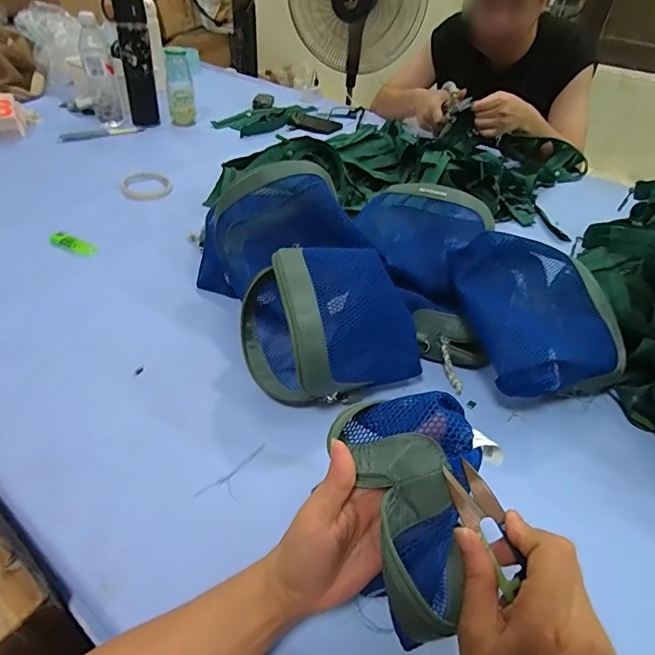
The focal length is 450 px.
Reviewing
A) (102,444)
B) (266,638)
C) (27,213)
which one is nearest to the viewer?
(266,638)

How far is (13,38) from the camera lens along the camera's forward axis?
1.168m

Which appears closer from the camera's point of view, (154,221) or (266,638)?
(266,638)

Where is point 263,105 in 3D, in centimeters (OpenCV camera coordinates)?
(-17.5, -60.9, 123.3)

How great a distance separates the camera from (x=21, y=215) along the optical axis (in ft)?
2.502

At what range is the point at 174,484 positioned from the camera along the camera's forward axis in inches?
15.98

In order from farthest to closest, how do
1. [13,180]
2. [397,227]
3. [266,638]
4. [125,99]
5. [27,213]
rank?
[125,99], [13,180], [27,213], [397,227], [266,638]

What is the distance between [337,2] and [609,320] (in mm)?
1319

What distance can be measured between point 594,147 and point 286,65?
1488mm

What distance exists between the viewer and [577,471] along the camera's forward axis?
46.3 cm

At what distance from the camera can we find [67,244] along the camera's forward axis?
2.246 feet

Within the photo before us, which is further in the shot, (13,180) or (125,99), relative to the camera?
(125,99)

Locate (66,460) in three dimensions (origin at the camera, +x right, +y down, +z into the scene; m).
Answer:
(-0.244, 0.124, 0.421)

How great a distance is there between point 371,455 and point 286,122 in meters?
1.089

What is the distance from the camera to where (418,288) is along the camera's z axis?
573 mm

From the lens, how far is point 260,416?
47.5cm

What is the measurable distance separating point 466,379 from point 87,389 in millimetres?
422

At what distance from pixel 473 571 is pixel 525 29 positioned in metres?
1.225

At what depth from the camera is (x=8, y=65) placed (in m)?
1.058

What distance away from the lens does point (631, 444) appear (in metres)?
0.481

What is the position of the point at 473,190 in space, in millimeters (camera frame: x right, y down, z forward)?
(280, -263, 866)

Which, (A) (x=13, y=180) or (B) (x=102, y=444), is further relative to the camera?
(A) (x=13, y=180)

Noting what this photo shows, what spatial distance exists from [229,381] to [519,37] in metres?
1.108
